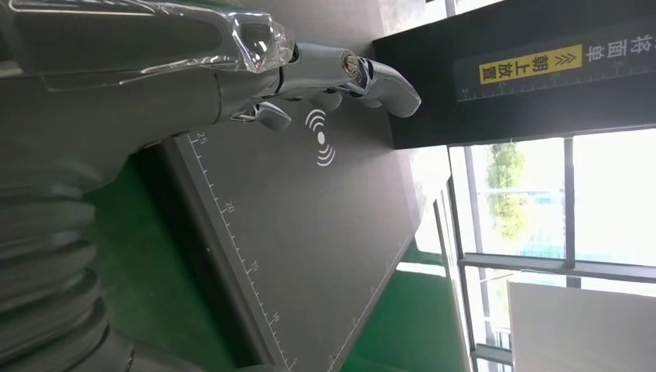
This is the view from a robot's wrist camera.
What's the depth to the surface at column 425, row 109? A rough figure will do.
31 centimetres
